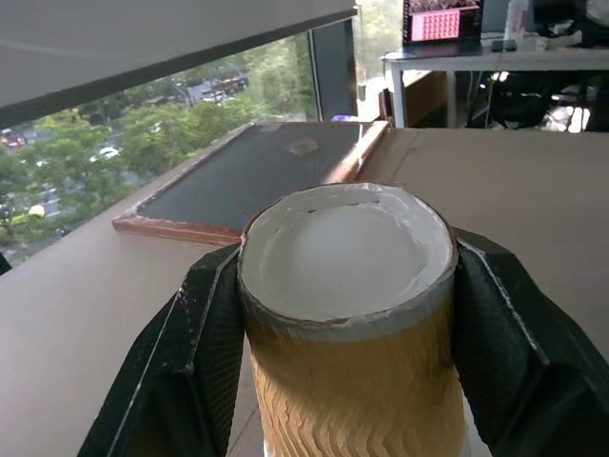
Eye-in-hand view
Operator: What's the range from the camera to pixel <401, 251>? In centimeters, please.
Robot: about 8.6 centimeters
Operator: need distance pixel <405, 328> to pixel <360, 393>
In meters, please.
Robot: about 0.017 meters
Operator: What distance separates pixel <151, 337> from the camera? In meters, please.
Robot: about 0.065 meters
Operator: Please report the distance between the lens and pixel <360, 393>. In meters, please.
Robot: about 0.075 meters
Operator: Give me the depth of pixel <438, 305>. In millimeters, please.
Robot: about 74 millimeters
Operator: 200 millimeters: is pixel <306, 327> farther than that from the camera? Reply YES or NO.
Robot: NO
